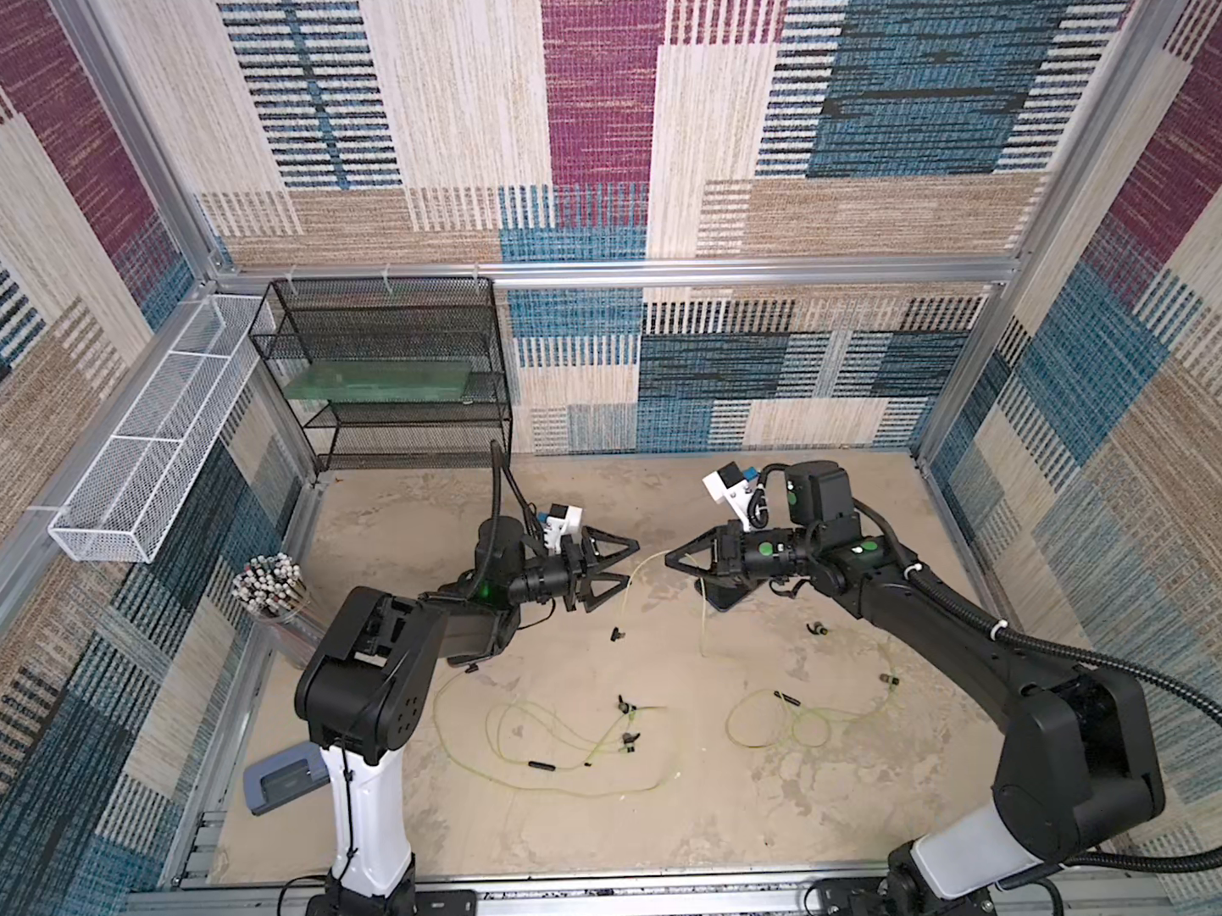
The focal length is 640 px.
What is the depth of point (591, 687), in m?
0.947
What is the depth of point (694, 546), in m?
0.775
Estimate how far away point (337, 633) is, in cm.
56.5
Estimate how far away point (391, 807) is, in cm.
61.4
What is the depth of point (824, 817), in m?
0.826
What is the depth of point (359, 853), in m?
0.608
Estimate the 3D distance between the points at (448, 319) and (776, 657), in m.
0.745
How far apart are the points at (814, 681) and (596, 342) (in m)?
0.641
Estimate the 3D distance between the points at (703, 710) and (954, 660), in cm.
44.1
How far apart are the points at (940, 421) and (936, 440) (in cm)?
4.2
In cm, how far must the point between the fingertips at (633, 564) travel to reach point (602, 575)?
5.7
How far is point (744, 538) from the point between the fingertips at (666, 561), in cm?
10.4
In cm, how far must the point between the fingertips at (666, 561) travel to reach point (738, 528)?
11.2
